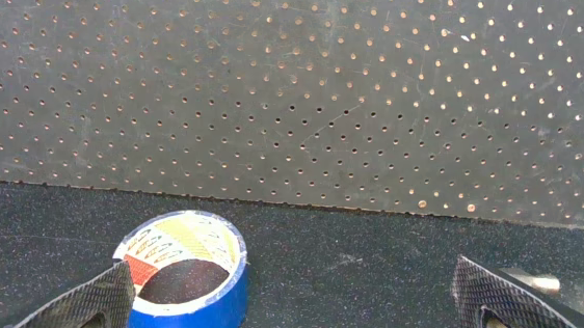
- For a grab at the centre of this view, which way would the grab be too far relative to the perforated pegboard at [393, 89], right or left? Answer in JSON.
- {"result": "left"}
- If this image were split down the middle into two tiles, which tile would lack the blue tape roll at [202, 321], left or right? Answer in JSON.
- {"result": "right"}
